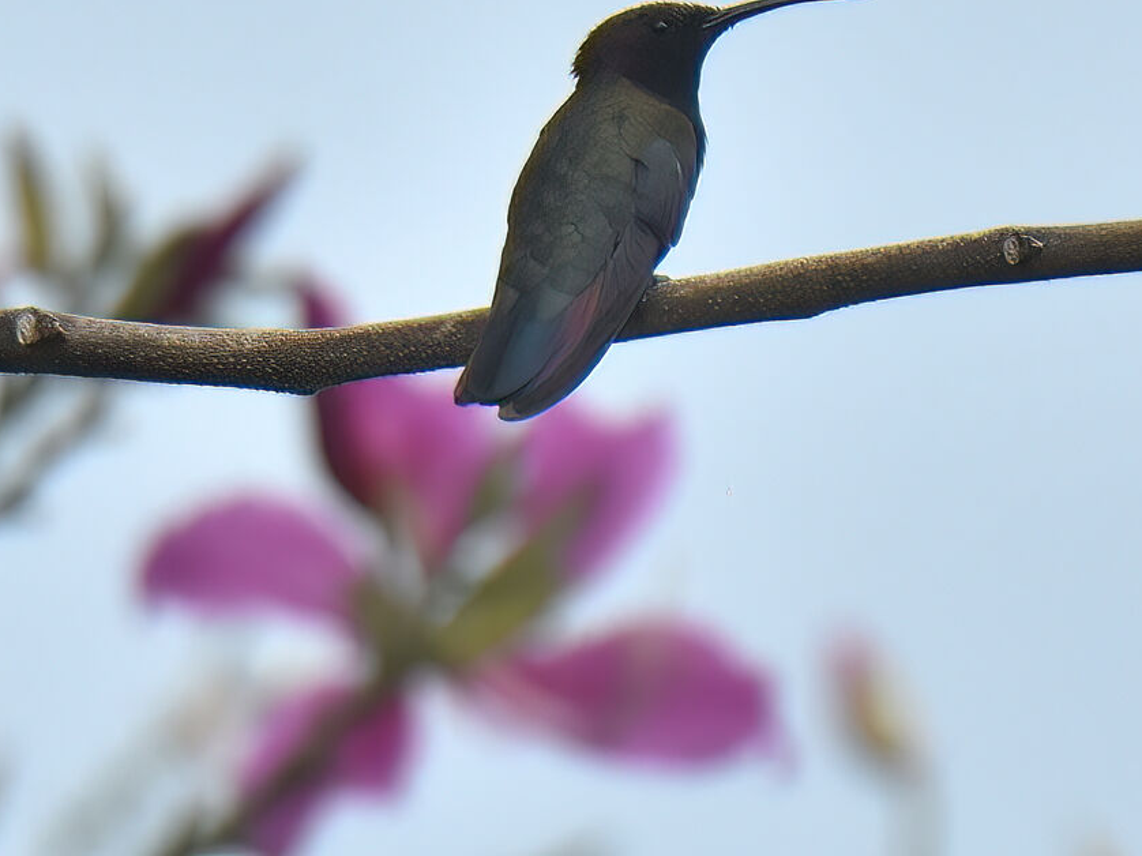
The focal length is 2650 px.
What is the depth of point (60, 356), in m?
0.324
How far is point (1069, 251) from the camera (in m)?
0.320
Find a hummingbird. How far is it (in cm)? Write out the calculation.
Pixel: (601, 202)
Opposite edges: (500, 415), (698, 4)
Span in pixels = sqrt((698 - 500)**2 + (415 - 4)**2) = 456 px
True span ~ 7.2 cm
Distance from the camera = focal length * true span / span in pixels = 2650 * 7.2 / 456 = 41.8 cm
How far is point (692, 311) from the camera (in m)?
0.339
